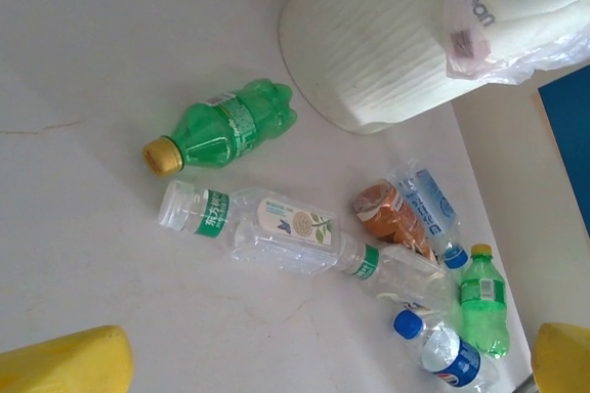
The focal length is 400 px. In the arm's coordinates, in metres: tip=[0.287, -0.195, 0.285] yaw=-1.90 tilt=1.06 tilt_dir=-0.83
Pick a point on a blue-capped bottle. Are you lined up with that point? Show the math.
Blue-capped bottle: at (436, 347)
Spot straight below the gripper: (82, 367)
Offset right in the picture ≈ 0.359 m
Offset up in the picture ≈ 0.024 m
Picture right, in the arm's axes = (cos(yaw), sin(yaw)) = (cos(-1.90), sin(-1.90)) = (-0.323, -0.946)
Picture up, in the arm's axes = (-sin(yaw), cos(yaw)) = (0.946, -0.323)
Move = offset right · picture right + offset up · picture up = 0.359 · (-0.323, -0.946) + 0.024 · (0.946, -0.323) = (-0.093, -0.347) m
Target = tip + move = (0.287, -0.195) + (-0.093, -0.347) = (0.194, -0.542) m
Distance to move = √((-0.093)² + (-0.347)²) = 0.359 m
Lined up (within 0.02 m)? 0.359 ≥ 0.02, so no
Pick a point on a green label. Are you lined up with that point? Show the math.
Green label: at (213, 222)
Spot straight below the gripper: (82, 367)
Offset right in the picture ≈ 0.066 m
Offset up in the picture ≈ 0.112 m
Picture right, in the arm's axes = (cos(yaw), sin(yaw)) = (cos(-1.90), sin(-1.90)) = (-0.323, -0.946)
Picture up, in the arm's axes = (-sin(yaw), cos(yaw)) = (0.946, -0.323)
Move = offset right · picture right + offset up · picture up = 0.066 · (-0.323, -0.946) + 0.112 · (0.946, -0.323) = (0.085, -0.099) m
Target = tip + move = (0.287, -0.195) + (0.085, -0.099) = (0.372, -0.294) m
Distance to move = √(0.085² + (-0.099)²) = 0.130 m
Lined up (within 0.02 m)? 0.130 ≥ 0.02, so no
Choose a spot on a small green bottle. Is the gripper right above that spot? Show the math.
Small green bottle: at (224, 127)
Spot straight below the gripper: (82, 367)
Offset right in the picture ≈ 0.056 m
Offset up in the picture ≈ 0.190 m
Picture right, in the arm's axes = (cos(yaw), sin(yaw)) = (cos(-1.90), sin(-1.90)) = (-0.323, -0.946)
Picture up, in the arm's axes = (-sin(yaw), cos(yaw)) = (0.946, -0.323)
Move = offset right · picture right + offset up · picture up = 0.056 · (-0.323, -0.946) + 0.190 · (0.946, -0.323) = (0.162, -0.114) m
Target = tip + move = (0.287, -0.195) + (0.162, -0.114) = (0.449, -0.309) m
Distance to move = √(0.162² + (-0.114)²) = 0.198 m
Lined up (within 0.02 m)? 0.198 ≥ 0.02, so no
